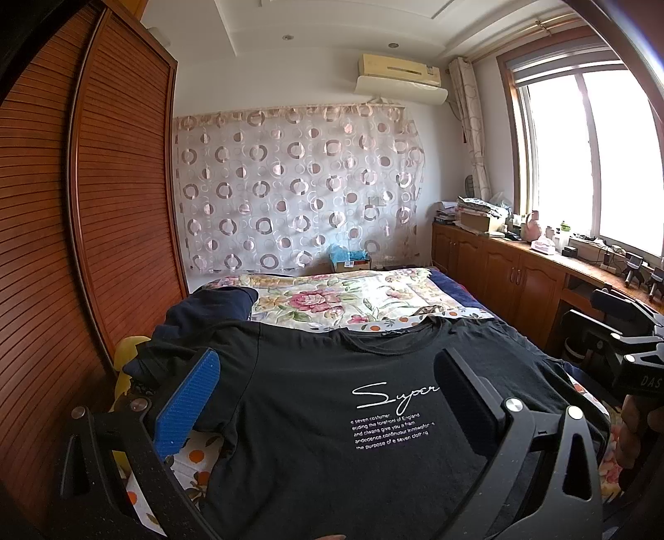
Q1. What is the distance between the camera and the surface at x=144, y=346 in metres? Format: JSON
A1. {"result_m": 0.30}

Q2. What is the distance between the camera and the surface at x=361, y=245 in metres? Format: JSON
A2. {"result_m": 2.18}

Q3. What is the distance between the camera and the surface at x=438, y=106 in metres? Format: JSON
A3. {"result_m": 1.85}

Q4. What is the distance between the camera and the surface at x=206, y=155 in metres? Format: JSON
A4. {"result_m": 1.74}

